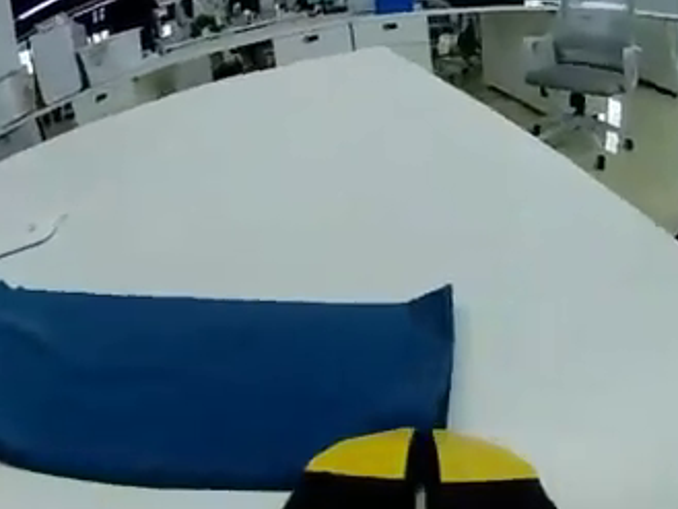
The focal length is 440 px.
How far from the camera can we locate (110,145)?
59.3cm

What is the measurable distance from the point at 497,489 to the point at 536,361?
0.279 ft

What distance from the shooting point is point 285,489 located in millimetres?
127

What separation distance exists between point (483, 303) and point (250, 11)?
484.6cm

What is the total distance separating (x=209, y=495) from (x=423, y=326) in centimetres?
10.8

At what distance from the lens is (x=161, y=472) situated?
0.450 ft

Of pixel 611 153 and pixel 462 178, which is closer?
pixel 462 178

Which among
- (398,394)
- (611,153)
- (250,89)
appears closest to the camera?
(398,394)

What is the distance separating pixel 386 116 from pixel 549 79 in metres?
1.869

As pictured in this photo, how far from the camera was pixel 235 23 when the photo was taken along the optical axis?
409.3 centimetres

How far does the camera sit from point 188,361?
184mm

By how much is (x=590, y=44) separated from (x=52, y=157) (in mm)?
2253

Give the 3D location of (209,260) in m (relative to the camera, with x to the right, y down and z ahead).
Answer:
(-0.078, 0.004, 0.253)

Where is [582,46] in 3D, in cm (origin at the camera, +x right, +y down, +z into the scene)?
(120.3, -106.1, 176.4)

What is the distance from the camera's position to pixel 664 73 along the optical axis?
2.437 meters

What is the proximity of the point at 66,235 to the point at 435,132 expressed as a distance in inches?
13.60

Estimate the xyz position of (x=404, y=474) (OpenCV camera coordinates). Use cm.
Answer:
(1.2, 4.8, 8.4)

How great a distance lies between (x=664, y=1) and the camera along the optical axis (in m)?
2.175

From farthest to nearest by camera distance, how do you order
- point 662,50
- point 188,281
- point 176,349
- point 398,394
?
point 662,50
point 188,281
point 176,349
point 398,394

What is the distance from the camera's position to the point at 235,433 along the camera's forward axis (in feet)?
0.487

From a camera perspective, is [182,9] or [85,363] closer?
[85,363]

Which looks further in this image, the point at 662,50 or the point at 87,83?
the point at 662,50

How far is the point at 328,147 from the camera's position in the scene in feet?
1.222
